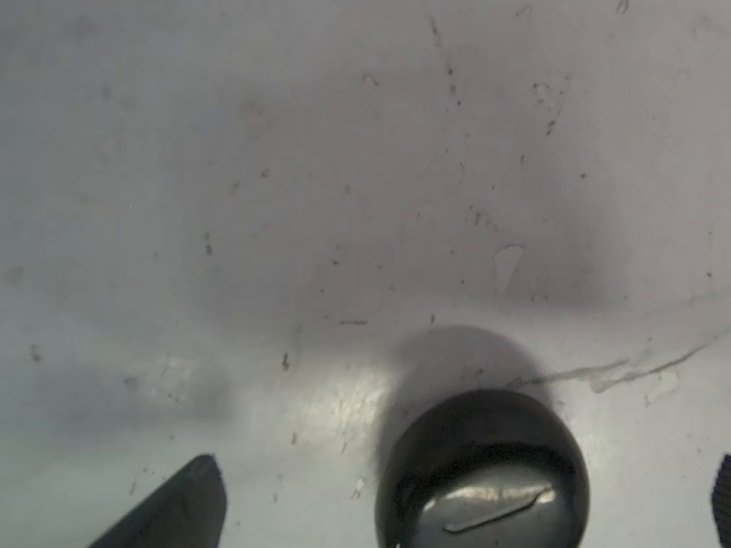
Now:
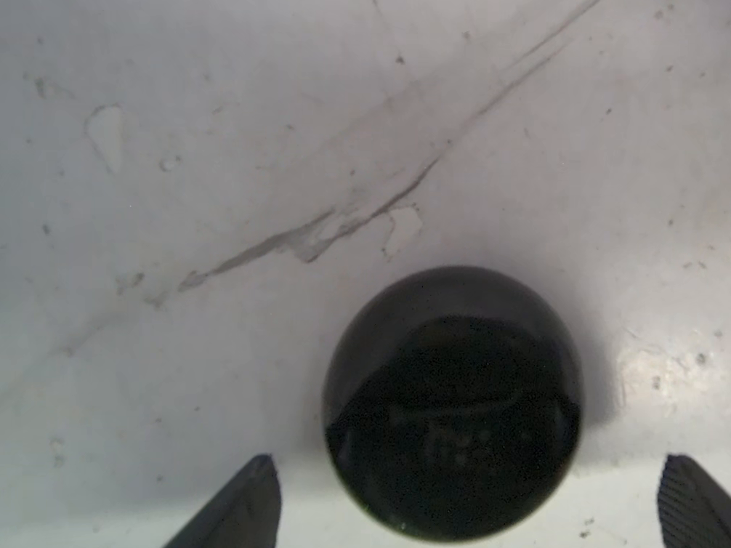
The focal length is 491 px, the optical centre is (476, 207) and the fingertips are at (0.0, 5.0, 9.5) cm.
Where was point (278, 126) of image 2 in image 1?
[619, 294]
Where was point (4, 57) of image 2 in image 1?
[463, 189]
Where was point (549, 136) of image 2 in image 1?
out of view
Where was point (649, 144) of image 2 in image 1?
out of view
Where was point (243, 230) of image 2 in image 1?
[564, 358]
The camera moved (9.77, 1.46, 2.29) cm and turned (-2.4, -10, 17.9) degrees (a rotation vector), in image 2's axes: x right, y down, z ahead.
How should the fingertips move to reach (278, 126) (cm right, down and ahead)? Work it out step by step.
In image 1: (619, 294)
Lens distortion: small
With the camera's turn undone = (619, 294) rotated by (2.4, 10, -17.9) degrees = (734, 214)
Disparity in x = 734 - 278 = 456 px
Pixels from centre = 734 - 476 = 258 px
Depth = (focal length * move right - pixels from centre * move ahead) / disparity = (491 * 9.77 - 258 * 2.29) / 456 = (4797.07 - 590.82) / 456 = 4206.25 / 456 = 9.2 cm
Right of the camera = (x - centre x) * depth / focal length = (278 - 476) * 9.2 / 491 = -3.7 cm
Down from the camera = (y - centre y) * depth / focal length = (126 - 207) * 9.2 / 491 = -1.5 cm
From the fingertips = (right, down, depth) - fingertips = (-3.7, -1.5, 9.2) - (0.0, 5.0, 9.5) = (-3.7, -6.5, -0.3) cm
Would the fingertips close on that exact spot? no
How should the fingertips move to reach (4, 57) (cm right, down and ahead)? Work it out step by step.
In image 1: (463, 189)
Lens distortion: small
With the camera's turn undone = (463, 189) rotated by (2.4, 10, -17.9) degrees = (540, 160)
Disparity in x = 540 - 4 = 536 px
Pixels from centre = 540 - 476 = 64 px
Depth = (focal length * move right - pixels from centre * move ahead) / disparity = (491 * 9.77 - 64 * 2.29) / 536 = (4797.07 - 146.56) / 536 = 4650.51 / 536 = 8.7 cm
Right of the camera: about -8.4 cm
Down from the camera: about -2.5 cm
From the fingertips = (right, down, depth) - fingertips = (-8.4, -2.5, 8.7) - (0.0, 5.0, 9.5) = (-8.4, -7.5, -0.8) cm
Would the fingertips close on that exact spot? no
